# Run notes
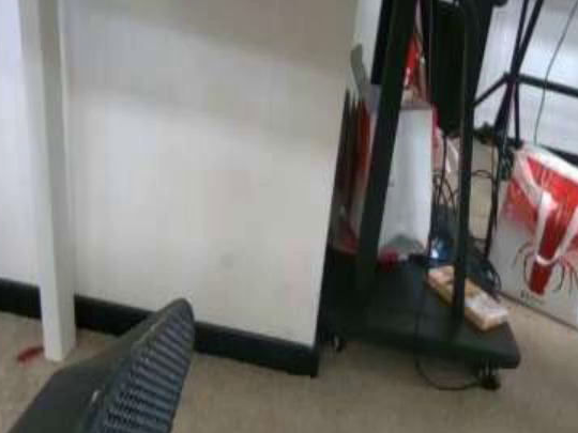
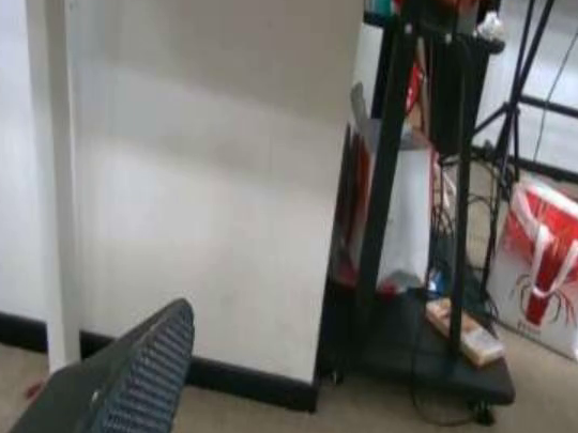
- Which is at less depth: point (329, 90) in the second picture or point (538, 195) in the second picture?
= point (329, 90) in the second picture
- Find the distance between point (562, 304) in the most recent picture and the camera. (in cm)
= 124.2
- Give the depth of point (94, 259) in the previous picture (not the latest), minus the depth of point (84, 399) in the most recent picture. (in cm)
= 86.7
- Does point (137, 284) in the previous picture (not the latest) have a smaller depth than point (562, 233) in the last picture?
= yep
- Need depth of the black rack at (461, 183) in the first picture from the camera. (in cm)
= 97.4
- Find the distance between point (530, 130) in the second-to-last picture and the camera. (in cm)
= 271.0
